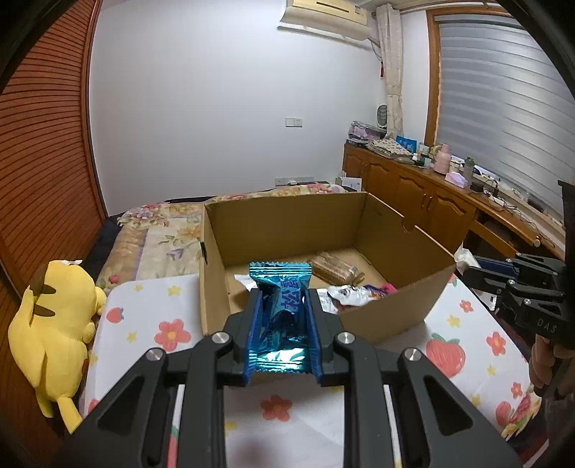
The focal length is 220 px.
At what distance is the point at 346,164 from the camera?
2.23m

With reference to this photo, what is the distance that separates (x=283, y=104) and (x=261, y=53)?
0.55 metres

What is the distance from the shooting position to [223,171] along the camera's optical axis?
1.94 m

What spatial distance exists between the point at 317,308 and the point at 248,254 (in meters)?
0.30

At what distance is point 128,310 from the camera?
27.8 cm

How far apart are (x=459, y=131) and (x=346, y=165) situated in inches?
49.84

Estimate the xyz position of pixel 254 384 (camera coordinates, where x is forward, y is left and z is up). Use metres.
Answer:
(0.211, 0.035, -0.165)

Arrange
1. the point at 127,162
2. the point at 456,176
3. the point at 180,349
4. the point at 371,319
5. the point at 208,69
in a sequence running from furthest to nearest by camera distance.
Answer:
the point at 127,162 > the point at 208,69 > the point at 456,176 > the point at 180,349 > the point at 371,319

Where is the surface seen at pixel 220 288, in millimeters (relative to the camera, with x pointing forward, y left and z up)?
(274, 84, -64)

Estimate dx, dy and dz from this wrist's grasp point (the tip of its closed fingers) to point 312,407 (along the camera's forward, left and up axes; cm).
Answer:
(6.1, -3.0, -15.2)

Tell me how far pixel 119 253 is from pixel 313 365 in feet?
2.98

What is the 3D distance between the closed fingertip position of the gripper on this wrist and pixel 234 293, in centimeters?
22.7

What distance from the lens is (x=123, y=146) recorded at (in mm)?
1442

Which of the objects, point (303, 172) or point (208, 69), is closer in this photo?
point (208, 69)

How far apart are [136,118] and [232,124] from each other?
2.927ft

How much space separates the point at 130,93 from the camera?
47.90 inches

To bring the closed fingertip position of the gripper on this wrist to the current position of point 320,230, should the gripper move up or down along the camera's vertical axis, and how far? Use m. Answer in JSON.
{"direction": "up", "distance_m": 0.050}

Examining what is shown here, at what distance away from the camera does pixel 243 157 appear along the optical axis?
76.23 inches

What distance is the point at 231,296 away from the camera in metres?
0.33

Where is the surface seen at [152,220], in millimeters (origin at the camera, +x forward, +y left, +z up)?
(1009, 703, 97)

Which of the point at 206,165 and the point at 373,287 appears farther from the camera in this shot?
the point at 206,165

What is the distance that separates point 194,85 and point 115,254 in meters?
1.54

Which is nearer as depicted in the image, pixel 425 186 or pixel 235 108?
pixel 425 186

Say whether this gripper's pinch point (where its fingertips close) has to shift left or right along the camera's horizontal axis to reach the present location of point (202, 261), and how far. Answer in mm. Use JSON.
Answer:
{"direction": "left", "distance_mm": 83}

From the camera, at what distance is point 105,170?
57.98 inches

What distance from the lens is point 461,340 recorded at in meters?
0.24

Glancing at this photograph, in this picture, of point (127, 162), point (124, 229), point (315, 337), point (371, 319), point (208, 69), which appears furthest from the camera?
point (127, 162)
